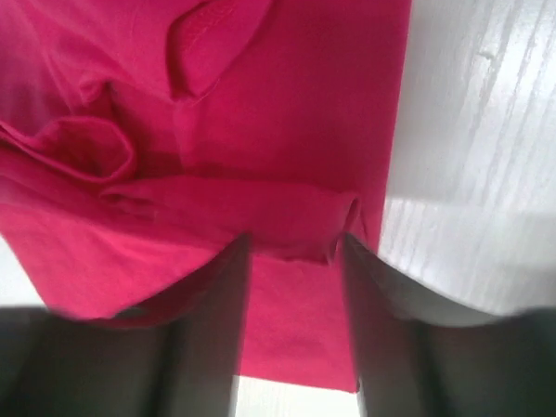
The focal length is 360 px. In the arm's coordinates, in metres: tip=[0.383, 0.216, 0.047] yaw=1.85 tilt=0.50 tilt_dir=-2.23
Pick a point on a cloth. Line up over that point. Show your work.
Cloth: at (187, 110)
Where the gripper would land: (295, 240)
Offset right in the image ≈ -0.054 m
Offset up in the image ≈ 0.048 m
Image right, in the arm's axes = (cos(yaw), sin(yaw)) = (cos(1.85), sin(1.85)) = (-0.276, 0.961)
Image up, in the arm's axes = (-sin(yaw), cos(yaw)) = (-0.961, -0.276)
Move = offset right × image right + offset up × image up = -0.054 × (-0.276, 0.961) + 0.048 × (-0.961, -0.276) = (-0.031, -0.065) m
Target = tip + move = (0.383, 0.216) + (-0.031, -0.065) = (0.352, 0.151) m
Distance to move = √((-0.031)² + (-0.065)²) = 0.072 m
Lined up before the move (within 0.02 m)? 0.072 ≥ 0.02, so no
